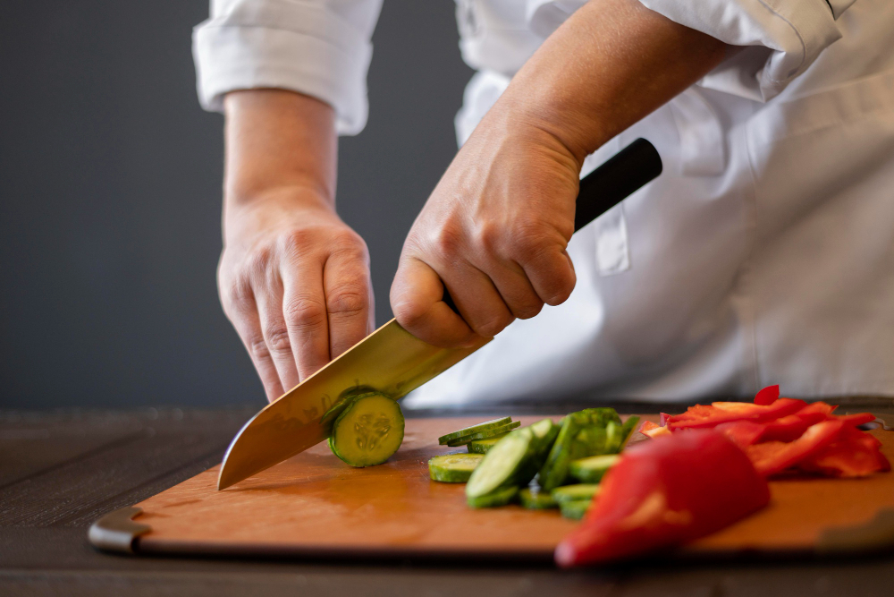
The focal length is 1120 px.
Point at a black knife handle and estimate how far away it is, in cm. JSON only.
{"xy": [610, 185], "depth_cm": 61.2}
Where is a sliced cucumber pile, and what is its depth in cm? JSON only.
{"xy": [536, 460], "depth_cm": 49.5}
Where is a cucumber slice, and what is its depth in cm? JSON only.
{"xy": [367, 430], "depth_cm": 58.8}
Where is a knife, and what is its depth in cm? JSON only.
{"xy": [400, 346], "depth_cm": 58.8}
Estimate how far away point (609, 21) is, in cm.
57.0
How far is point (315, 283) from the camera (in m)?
0.620
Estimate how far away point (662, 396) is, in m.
0.756
